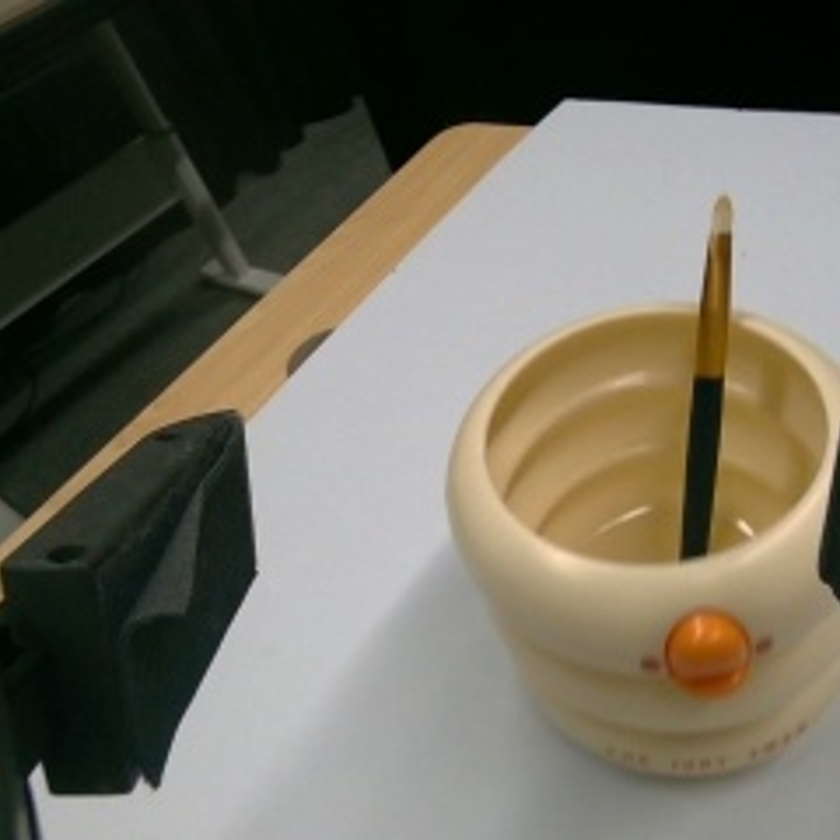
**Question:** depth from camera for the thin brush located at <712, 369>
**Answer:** approximately 0.187 metres

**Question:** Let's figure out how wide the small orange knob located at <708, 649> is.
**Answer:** approximately 0.017 metres

